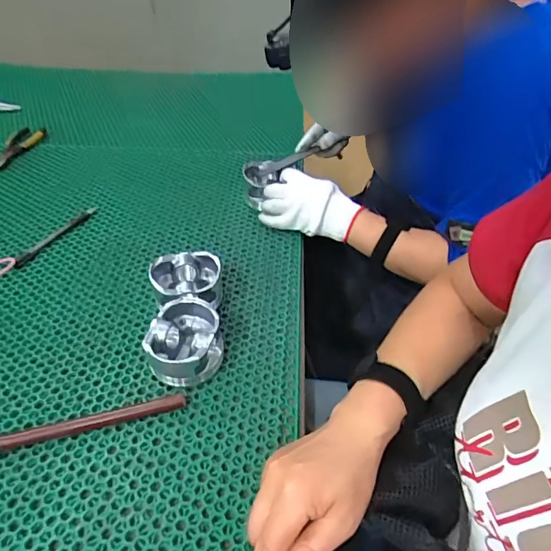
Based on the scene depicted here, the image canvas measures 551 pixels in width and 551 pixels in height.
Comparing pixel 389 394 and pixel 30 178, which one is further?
pixel 30 178

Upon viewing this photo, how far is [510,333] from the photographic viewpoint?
10.39 inches

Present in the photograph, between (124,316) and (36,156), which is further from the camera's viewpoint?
(36,156)

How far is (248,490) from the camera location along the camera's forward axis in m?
0.392

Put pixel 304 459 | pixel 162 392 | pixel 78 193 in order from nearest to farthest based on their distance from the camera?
pixel 304 459
pixel 162 392
pixel 78 193

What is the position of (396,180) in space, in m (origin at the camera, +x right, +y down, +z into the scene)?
(0.214, -0.166, 0.741)

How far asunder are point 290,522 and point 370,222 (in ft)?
1.401

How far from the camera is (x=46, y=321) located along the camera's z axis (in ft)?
1.730

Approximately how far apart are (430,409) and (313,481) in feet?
0.468

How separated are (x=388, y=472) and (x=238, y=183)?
0.537 m

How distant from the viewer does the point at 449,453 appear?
1.111 feet

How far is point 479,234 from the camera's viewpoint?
352 millimetres

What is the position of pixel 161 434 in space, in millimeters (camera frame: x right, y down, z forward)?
(-115, 161, 427)

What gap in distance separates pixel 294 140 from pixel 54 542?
102.1 centimetres

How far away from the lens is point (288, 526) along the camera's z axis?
11.32 inches

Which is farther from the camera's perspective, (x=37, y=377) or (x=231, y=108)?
(x=231, y=108)

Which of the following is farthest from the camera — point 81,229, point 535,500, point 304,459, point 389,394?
point 81,229

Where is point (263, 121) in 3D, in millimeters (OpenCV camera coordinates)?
(-33, -406, 1111)

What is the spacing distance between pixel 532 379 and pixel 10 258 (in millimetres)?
625

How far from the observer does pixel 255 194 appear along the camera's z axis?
26.16 inches

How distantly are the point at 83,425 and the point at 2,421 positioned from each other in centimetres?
9.1

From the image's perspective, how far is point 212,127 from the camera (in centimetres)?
108.3

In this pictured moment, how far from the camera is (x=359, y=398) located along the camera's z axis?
1.154 ft
